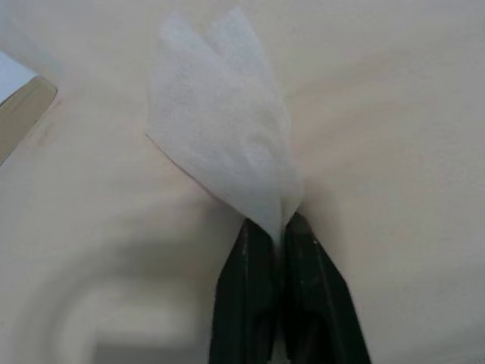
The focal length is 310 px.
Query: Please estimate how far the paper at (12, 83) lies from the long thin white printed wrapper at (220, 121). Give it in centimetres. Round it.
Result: About 7 centimetres.
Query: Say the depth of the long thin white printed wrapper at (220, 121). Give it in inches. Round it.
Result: About 4 inches.
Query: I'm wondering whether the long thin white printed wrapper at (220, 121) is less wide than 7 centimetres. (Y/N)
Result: Y.
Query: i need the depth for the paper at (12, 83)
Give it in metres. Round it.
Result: About 0.10 metres.
